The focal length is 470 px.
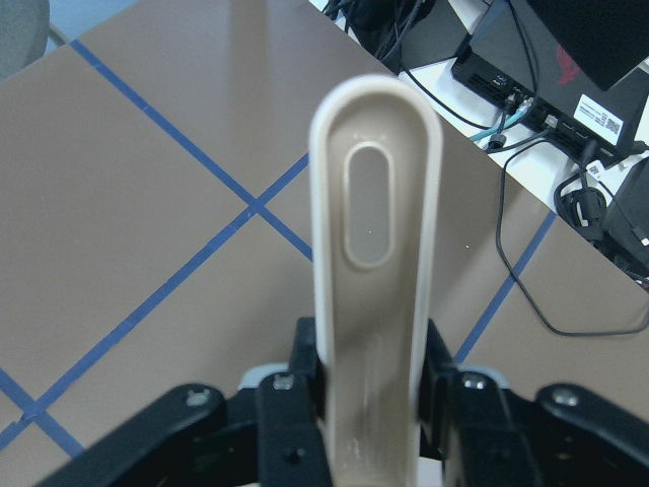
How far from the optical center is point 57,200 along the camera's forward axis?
1.377ft

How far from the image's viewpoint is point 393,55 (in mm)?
678

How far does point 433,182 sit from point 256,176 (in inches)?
14.73

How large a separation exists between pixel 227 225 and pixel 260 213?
3.5cm

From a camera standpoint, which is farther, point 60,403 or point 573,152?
point 573,152

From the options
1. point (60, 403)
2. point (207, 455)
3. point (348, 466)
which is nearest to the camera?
point (207, 455)

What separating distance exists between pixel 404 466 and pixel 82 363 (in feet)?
1.015

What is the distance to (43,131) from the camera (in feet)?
1.451

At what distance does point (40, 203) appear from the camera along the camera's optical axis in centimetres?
41.4

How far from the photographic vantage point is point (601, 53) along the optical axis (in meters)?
0.523

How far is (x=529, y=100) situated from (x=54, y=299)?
640mm

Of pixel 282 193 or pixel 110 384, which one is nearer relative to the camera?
pixel 110 384

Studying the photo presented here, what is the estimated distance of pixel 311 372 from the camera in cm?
12.1

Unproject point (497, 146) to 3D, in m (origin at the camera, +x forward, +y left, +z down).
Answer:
(0.651, -0.234, -0.132)

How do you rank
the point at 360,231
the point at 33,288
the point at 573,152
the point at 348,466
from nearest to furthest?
the point at 348,466
the point at 33,288
the point at 360,231
the point at 573,152

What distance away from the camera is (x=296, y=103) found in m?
0.533

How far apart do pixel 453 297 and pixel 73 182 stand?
0.382 m

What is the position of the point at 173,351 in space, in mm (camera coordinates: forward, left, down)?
(392, 129, 91)

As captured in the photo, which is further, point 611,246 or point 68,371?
point 611,246

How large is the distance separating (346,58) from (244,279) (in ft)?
1.051

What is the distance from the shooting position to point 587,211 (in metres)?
0.639

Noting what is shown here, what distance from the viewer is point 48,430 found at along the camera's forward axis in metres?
0.346

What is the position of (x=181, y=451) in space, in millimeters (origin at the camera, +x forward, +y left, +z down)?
(93, 29, 42)
